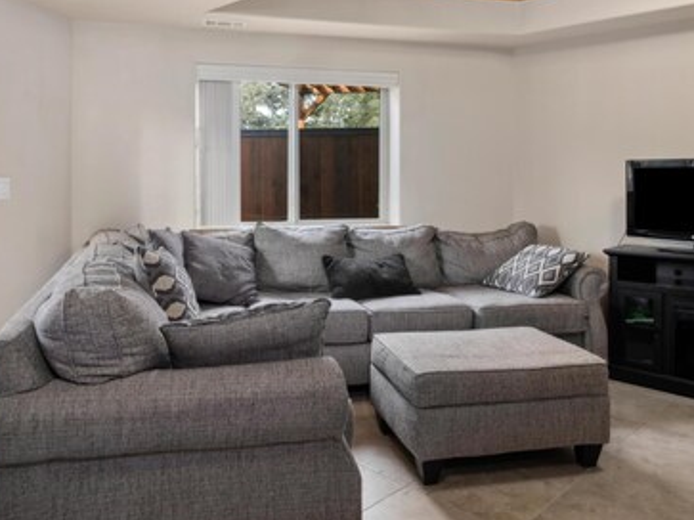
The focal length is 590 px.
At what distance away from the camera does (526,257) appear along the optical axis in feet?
13.4

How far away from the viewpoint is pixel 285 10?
3.83 meters

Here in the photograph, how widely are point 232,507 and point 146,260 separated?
51.2 inches

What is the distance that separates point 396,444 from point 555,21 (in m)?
3.13

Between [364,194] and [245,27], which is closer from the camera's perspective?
[245,27]

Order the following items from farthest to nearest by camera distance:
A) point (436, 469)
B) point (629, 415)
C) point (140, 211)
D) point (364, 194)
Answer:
point (364, 194), point (140, 211), point (629, 415), point (436, 469)

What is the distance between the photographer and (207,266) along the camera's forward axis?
3.63m

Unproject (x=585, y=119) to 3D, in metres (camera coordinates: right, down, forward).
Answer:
(1.79, -1.07, 4.54)

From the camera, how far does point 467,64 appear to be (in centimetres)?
479

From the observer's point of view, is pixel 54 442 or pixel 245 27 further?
pixel 245 27

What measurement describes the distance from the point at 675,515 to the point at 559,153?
3030 millimetres

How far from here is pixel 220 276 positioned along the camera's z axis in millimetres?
3626

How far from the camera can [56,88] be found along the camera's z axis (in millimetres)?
3629

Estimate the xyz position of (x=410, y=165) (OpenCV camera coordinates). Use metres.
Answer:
(0.49, -0.76, 4.70)

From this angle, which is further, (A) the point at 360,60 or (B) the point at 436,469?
(A) the point at 360,60

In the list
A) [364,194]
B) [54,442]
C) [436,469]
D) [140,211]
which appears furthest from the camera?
[364,194]

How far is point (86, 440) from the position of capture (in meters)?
1.53

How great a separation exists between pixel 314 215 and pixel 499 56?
2.01m

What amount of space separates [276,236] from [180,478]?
254 cm

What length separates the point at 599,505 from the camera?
7.71 ft

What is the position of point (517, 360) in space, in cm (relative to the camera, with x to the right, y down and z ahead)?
(72, 43, 258)

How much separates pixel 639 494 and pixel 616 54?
3.18 meters

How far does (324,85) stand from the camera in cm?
454
